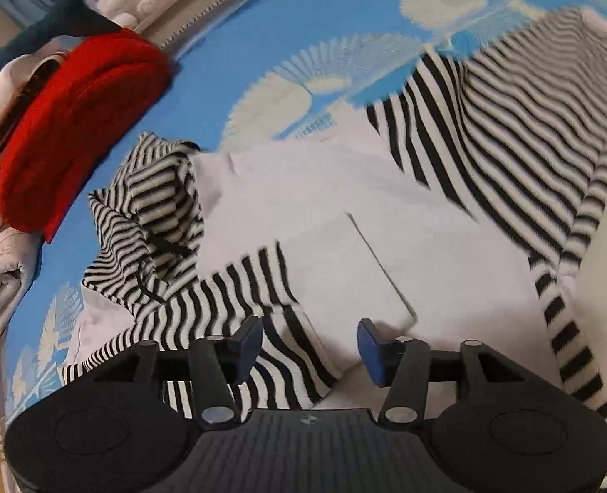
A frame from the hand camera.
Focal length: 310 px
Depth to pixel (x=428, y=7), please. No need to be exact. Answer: 313 millimeters
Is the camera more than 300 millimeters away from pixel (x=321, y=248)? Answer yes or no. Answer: No
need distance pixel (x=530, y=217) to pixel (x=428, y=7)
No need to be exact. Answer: 351 millimeters
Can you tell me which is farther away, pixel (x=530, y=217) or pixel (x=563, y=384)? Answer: Pixel (x=530, y=217)
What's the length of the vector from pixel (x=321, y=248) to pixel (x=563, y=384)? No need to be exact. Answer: 189 millimeters
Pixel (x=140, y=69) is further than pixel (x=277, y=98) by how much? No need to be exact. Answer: 178 millimeters
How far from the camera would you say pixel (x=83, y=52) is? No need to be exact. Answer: 515 millimeters
